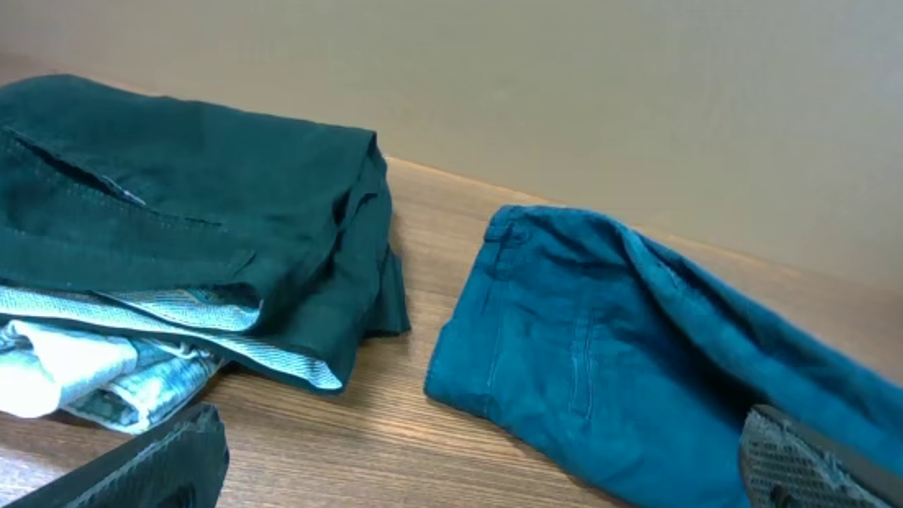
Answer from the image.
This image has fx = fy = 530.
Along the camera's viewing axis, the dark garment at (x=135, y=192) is 0.305 m out.
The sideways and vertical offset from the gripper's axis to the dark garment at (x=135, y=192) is 0.204 m left and 0.035 m down.
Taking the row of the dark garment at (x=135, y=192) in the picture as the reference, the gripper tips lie below it.
